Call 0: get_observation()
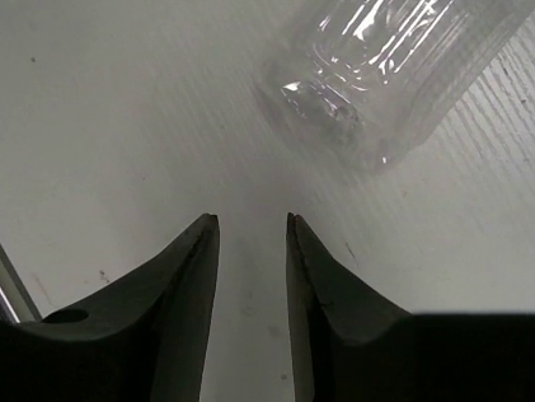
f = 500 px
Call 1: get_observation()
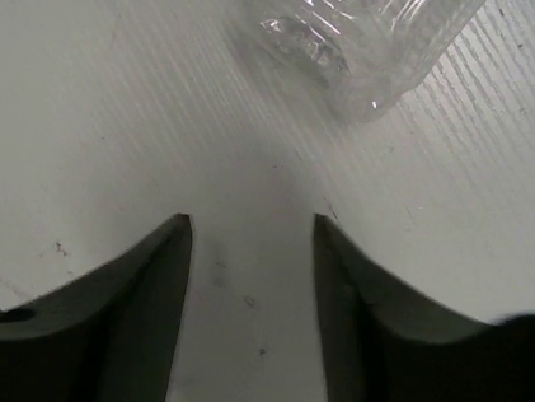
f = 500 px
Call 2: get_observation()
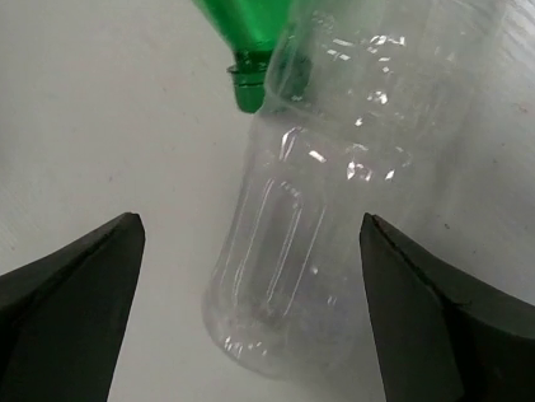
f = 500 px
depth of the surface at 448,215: 19.5 cm
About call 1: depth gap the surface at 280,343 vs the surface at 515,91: 3.6 cm
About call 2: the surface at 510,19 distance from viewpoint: 16.9 cm
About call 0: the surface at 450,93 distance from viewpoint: 19.7 cm
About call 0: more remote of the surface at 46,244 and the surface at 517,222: The surface at 46,244
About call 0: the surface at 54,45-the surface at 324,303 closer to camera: The surface at 324,303
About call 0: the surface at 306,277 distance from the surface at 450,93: 13.2 cm
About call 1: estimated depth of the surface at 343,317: 9.8 cm
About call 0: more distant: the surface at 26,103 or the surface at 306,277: The surface at 26,103
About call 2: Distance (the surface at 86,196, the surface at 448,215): 19.4 cm
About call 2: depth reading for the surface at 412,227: 20.2 cm
